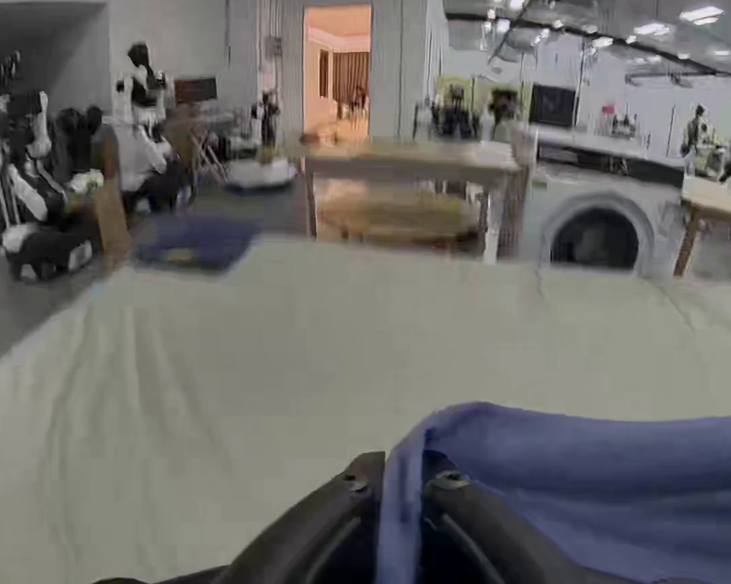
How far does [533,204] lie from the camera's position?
1194 millimetres

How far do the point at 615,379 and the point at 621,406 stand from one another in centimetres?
6.4

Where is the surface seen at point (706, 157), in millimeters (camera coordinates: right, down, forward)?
(5478, -2191, 4299)

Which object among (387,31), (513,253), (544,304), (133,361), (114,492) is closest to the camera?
(114,492)

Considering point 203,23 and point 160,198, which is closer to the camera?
point 160,198

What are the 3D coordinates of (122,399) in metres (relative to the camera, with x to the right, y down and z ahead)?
(-0.352, 0.154, 0.472)

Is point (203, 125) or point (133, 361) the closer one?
point (133, 361)

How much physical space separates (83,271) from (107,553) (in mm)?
2530

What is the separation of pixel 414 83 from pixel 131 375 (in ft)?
19.902

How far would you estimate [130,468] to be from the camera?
377 mm

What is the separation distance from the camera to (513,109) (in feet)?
16.171

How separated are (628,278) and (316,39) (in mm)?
6602

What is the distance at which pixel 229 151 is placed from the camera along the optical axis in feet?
11.645

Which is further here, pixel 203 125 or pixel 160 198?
pixel 203 125

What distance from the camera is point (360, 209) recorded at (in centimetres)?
174.4

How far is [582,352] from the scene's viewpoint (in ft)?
1.894

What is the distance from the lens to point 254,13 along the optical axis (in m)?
4.616

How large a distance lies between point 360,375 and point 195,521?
29.8cm

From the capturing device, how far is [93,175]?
240.6 centimetres

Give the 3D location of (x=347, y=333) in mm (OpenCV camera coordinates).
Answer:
(-30, 69, 637)

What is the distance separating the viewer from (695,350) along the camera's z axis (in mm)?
549

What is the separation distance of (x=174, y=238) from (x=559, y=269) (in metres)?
0.974

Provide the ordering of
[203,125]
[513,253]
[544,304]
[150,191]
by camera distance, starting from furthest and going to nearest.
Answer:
[203,125], [150,191], [513,253], [544,304]
